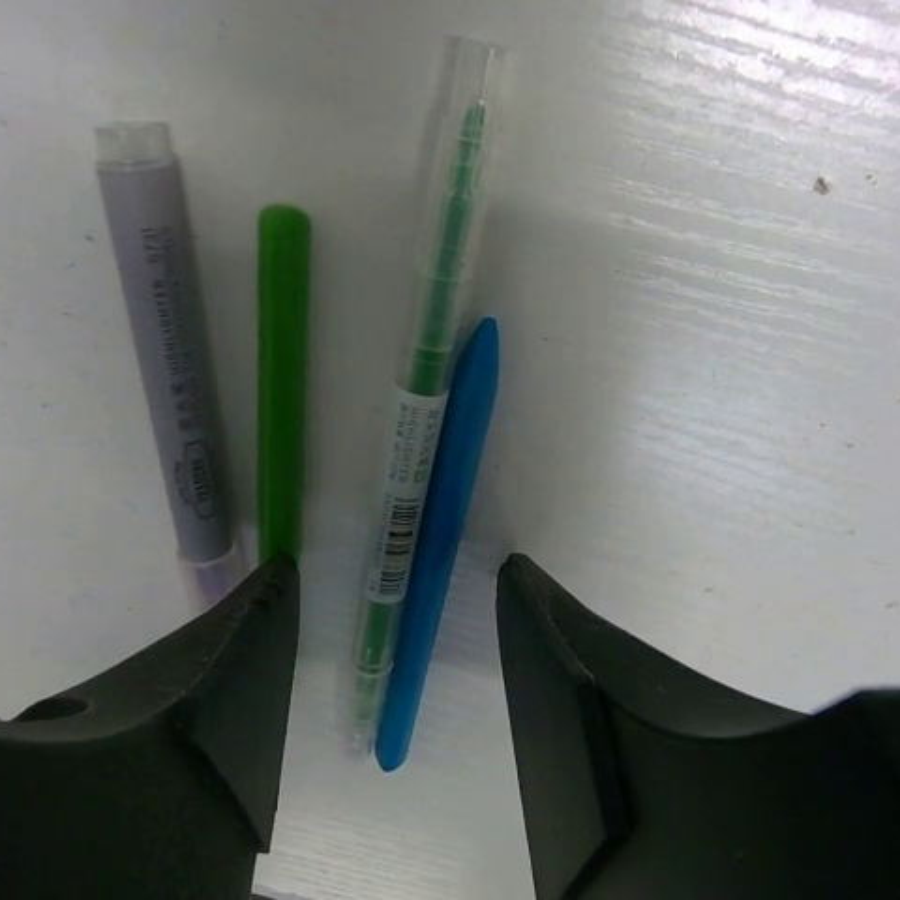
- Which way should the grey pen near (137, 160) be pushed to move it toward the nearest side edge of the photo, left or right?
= left
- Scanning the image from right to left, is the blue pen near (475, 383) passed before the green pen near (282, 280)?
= yes
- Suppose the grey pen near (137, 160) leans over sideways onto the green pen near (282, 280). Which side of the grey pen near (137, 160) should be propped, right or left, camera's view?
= right
